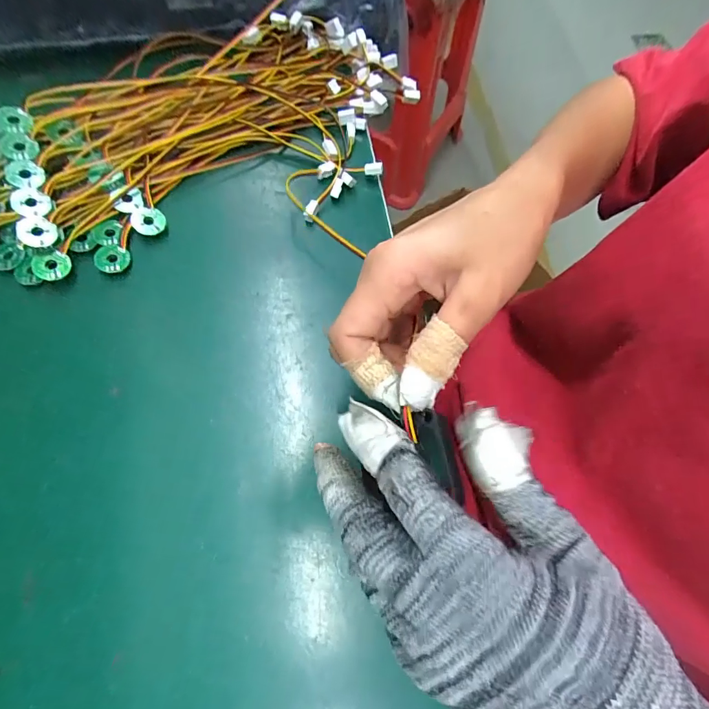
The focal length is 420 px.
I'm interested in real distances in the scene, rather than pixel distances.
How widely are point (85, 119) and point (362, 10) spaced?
25.0 centimetres

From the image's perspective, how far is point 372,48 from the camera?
0.354 m

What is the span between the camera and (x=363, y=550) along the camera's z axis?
15.0 cm

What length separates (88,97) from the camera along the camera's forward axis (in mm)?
286

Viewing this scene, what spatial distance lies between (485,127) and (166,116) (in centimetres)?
133.0

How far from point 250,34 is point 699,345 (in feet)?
1.204

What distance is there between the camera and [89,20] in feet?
1.047

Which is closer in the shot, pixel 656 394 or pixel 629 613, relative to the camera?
pixel 629 613

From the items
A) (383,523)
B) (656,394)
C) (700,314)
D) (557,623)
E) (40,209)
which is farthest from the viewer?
(40,209)

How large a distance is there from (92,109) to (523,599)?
37.0 cm

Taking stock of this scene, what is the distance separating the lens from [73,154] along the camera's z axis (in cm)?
28.6

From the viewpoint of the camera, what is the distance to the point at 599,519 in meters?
0.252

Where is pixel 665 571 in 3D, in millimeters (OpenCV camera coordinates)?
(153, 107, 207)

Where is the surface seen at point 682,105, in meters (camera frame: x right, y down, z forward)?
(0.182, -0.138, 0.233)

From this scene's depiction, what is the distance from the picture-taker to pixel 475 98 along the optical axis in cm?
125.3

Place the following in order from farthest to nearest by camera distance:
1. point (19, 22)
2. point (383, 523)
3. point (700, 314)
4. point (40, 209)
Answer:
point (19, 22) → point (40, 209) → point (700, 314) → point (383, 523)

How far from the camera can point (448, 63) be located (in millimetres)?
1161

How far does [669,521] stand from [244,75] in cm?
39.8

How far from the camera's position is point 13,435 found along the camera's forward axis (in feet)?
0.795

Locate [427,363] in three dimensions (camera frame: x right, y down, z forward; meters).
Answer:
(0.030, 0.004, 0.172)

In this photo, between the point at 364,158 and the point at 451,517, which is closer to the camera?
the point at 451,517

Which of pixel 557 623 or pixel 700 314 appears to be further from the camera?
pixel 700 314

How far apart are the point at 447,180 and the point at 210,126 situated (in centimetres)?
122.0
